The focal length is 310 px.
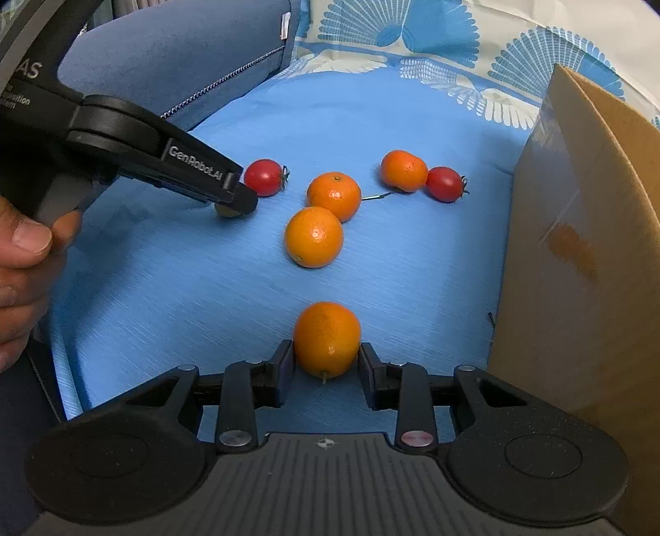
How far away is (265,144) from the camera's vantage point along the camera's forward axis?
0.935ft

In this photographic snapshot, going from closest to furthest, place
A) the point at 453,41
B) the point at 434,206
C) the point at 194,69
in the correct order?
the point at 434,206, the point at 194,69, the point at 453,41

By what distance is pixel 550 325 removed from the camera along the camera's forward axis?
105mm

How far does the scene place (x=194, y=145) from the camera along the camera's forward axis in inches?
4.32

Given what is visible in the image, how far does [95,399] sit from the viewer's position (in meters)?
0.14

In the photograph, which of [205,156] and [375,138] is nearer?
[205,156]

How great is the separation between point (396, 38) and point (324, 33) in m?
0.13

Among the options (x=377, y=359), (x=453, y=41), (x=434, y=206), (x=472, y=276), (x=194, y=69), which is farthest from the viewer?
(x=453, y=41)

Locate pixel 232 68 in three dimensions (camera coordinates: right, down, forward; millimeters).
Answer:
(-131, -286, 338)

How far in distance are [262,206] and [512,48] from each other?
46.7cm

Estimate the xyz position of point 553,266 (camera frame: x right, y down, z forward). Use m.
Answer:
(0.111, -0.005, 0.122)

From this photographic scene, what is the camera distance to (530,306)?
13.5 centimetres

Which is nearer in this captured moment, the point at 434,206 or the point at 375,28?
the point at 434,206

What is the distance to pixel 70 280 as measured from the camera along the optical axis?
184mm

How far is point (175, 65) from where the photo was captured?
0.834 ft

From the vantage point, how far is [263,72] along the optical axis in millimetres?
402

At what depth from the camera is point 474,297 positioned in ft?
0.64

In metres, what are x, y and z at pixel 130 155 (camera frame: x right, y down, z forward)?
(-0.068, -0.042, 0.084)

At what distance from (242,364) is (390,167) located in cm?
20.0

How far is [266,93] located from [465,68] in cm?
32.5

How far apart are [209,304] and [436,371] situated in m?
0.15

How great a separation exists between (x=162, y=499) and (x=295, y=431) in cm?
11.8
